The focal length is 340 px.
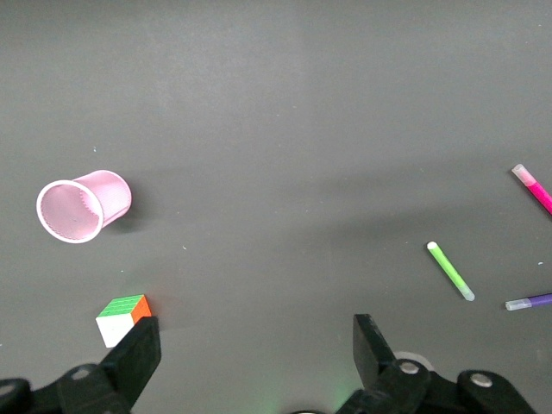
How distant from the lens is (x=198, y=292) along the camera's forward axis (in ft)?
1.951

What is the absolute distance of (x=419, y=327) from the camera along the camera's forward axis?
60.3cm

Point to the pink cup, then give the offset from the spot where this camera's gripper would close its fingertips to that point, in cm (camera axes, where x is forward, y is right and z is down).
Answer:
[82,206], offset (35.8, -29.9, -6.9)

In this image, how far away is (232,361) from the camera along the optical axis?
0.637 metres

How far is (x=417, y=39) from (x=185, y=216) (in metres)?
0.436

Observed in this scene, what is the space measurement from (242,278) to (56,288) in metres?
0.341

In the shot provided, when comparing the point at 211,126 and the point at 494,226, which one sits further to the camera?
the point at 494,226

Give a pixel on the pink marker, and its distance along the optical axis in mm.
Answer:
[535, 189], 515 mm

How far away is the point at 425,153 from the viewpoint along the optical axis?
51.0 centimetres

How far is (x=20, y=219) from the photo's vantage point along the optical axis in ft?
1.839

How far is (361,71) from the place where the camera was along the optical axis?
0.478 meters

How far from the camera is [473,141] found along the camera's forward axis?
50.2 cm

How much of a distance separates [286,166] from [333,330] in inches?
12.34

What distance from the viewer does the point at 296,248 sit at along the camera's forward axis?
563 millimetres

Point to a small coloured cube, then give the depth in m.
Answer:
(123, 316), 0.544 m

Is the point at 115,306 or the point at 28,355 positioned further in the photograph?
the point at 28,355

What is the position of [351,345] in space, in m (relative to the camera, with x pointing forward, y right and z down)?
(0.618, 0.135, 0.250)

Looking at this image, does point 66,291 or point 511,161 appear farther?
point 66,291

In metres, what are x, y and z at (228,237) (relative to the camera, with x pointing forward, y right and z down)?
(0.561, -0.083, 0.045)

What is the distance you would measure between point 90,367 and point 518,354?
2.454ft
